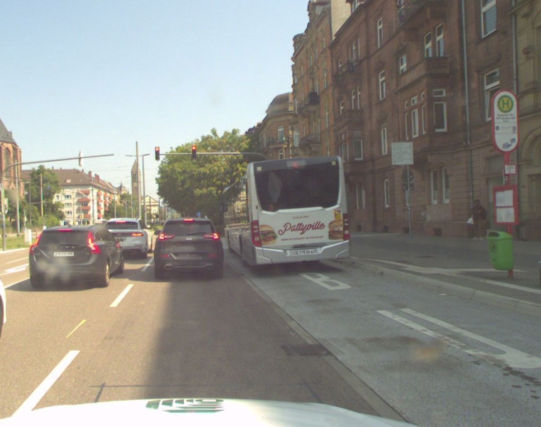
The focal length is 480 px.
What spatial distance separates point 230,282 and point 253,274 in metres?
1.42

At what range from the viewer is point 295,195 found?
495 inches

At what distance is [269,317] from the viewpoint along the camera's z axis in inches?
300

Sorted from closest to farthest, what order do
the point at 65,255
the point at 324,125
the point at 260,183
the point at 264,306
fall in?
the point at 264,306, the point at 65,255, the point at 260,183, the point at 324,125

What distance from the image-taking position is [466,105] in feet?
78.7

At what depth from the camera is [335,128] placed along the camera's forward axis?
124ft

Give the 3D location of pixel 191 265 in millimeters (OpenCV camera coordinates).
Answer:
(-2060, 1295, 11859)

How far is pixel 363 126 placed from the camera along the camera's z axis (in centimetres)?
3579

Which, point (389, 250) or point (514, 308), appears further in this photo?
point (389, 250)

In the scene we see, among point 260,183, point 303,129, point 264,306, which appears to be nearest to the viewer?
point 264,306

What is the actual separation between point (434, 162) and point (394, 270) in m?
14.6

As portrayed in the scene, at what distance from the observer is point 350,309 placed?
807 cm

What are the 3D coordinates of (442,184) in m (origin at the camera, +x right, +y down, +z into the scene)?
(8.36, -1.44, 26.37)

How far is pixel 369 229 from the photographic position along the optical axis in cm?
3542

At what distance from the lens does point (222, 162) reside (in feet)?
229

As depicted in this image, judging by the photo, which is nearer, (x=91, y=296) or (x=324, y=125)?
(x=91, y=296)

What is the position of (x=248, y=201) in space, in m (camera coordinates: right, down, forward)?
(-0.66, -0.29, 12.57)

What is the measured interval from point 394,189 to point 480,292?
79.4 ft

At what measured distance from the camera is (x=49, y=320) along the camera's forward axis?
6.97 m

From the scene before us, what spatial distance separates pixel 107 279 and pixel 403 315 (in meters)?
6.66

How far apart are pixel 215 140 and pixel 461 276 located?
199 ft

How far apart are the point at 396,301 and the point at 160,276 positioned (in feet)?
20.8
